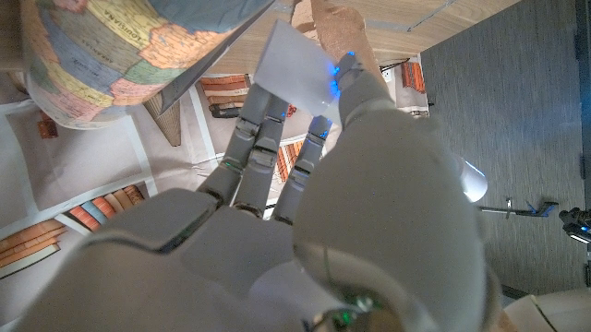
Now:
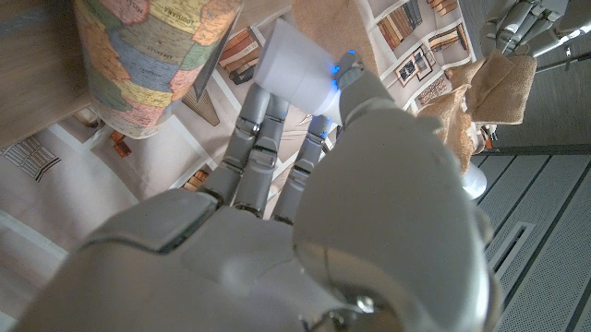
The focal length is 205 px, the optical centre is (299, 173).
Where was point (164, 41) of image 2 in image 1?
[103, 43]
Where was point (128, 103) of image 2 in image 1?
[56, 87]
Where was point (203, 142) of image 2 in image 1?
[153, 158]
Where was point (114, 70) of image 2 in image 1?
[42, 47]
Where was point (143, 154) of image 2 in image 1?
[71, 144]
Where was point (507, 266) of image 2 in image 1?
out of view
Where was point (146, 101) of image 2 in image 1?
[77, 93]
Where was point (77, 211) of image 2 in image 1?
out of view
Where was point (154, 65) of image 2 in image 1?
[90, 61]
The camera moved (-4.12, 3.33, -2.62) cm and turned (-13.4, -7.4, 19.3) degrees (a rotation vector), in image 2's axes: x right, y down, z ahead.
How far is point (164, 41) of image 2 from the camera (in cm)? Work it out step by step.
Match in image 1: (103, 43)
Lens distortion: small, but non-square pixels can throw off triangulation
Depth by eye ~ 19.3 cm
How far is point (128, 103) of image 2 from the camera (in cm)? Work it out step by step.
Match in image 1: (56, 87)
Lens distortion: small, but non-square pixels can throw off triangulation
Depth by eye ~ 28.8 cm
